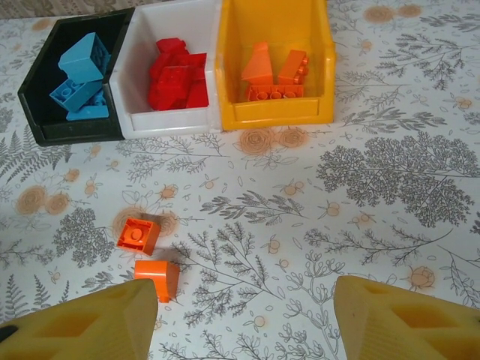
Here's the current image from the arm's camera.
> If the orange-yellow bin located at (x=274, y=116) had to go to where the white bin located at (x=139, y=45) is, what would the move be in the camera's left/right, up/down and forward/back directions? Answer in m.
left 0.166; up 0.104; forward 0.057
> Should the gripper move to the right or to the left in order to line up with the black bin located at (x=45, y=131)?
left
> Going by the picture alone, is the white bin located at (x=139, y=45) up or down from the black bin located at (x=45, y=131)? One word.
up
